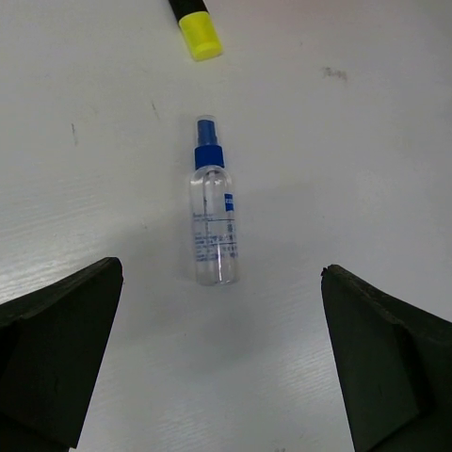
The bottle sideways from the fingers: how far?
11 mm to the left
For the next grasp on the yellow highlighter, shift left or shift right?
Left
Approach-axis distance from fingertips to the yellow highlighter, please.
240 mm
